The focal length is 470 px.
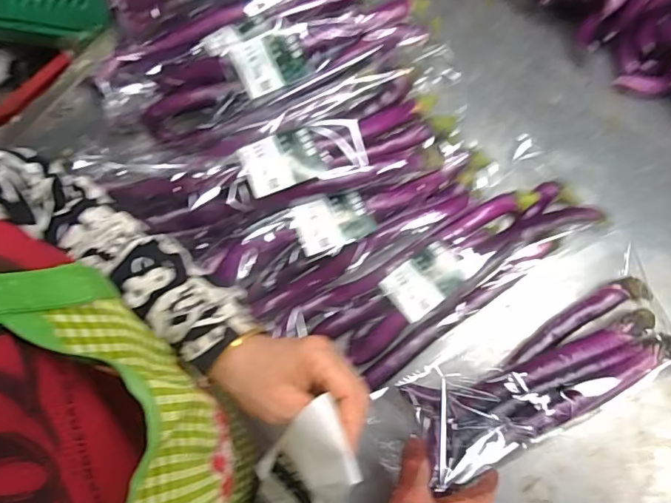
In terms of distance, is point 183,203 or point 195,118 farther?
point 195,118

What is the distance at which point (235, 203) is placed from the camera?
0.507 metres

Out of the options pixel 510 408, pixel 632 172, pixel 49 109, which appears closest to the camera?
pixel 510 408

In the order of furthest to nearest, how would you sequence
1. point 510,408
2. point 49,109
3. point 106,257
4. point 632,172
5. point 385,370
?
point 49,109, point 632,172, point 385,370, point 510,408, point 106,257

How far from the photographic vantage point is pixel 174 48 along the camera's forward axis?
62.7 cm

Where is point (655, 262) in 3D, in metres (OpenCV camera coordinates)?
(0.380, 0.014, 0.530)

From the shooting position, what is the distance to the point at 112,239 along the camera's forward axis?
38.8 centimetres

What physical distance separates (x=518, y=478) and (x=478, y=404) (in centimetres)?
11.8

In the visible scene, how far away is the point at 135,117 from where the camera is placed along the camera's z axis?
617 mm

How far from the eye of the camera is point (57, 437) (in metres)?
0.247

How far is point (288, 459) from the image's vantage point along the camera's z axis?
0.362 meters

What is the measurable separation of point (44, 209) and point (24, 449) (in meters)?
0.207

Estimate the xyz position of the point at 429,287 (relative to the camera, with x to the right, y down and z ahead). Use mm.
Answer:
(101, 38, 496)

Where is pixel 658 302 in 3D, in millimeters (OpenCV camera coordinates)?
(363, 58, 502)

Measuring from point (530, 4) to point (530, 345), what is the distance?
0.460 meters

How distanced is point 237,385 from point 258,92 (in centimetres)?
37.1

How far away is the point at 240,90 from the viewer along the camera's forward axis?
579 mm

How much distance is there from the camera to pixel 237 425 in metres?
0.500

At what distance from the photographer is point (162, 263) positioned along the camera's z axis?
0.396m

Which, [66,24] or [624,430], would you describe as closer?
[624,430]

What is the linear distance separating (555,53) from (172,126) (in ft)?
1.662

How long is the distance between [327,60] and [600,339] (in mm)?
454

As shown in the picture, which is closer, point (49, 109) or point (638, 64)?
point (638, 64)
